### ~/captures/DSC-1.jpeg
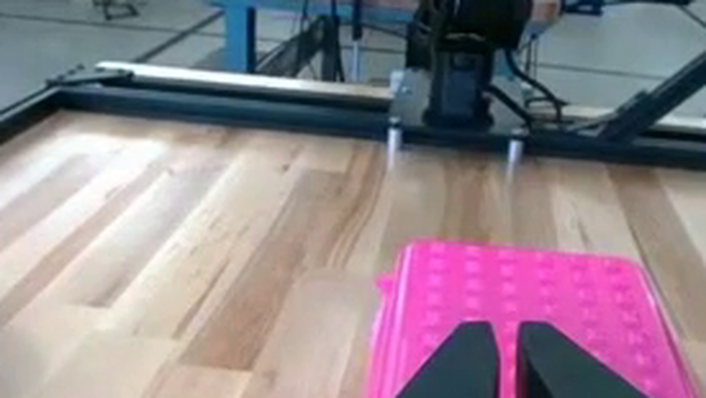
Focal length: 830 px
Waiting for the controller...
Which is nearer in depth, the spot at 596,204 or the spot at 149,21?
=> the spot at 596,204
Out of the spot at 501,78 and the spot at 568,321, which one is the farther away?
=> the spot at 501,78
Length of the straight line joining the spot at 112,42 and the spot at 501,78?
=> 361.7 centimetres
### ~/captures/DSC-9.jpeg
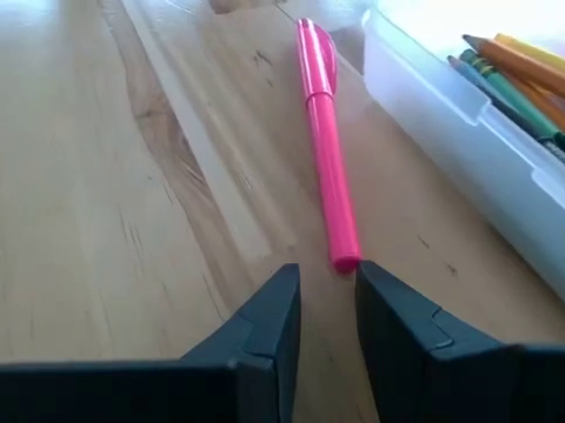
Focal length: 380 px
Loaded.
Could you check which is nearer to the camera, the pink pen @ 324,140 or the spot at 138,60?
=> the pink pen @ 324,140
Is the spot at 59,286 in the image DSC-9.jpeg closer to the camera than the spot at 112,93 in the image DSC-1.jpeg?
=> yes
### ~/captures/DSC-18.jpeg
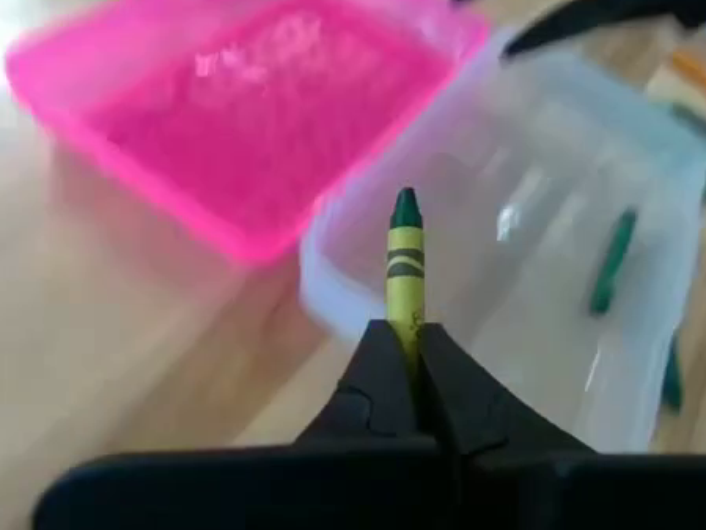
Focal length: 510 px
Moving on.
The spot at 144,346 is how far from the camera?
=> 18.5 centimetres
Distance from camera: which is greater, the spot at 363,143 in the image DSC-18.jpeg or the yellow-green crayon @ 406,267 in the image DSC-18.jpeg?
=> the spot at 363,143 in the image DSC-18.jpeg
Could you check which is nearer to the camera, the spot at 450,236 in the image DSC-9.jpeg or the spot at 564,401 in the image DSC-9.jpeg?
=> the spot at 564,401 in the image DSC-9.jpeg
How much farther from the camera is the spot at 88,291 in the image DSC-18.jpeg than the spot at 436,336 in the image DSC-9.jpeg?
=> 12.9 centimetres
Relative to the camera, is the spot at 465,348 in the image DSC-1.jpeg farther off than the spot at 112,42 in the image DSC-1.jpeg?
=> no
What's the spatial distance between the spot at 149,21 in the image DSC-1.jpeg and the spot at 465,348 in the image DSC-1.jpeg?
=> 456.3 centimetres
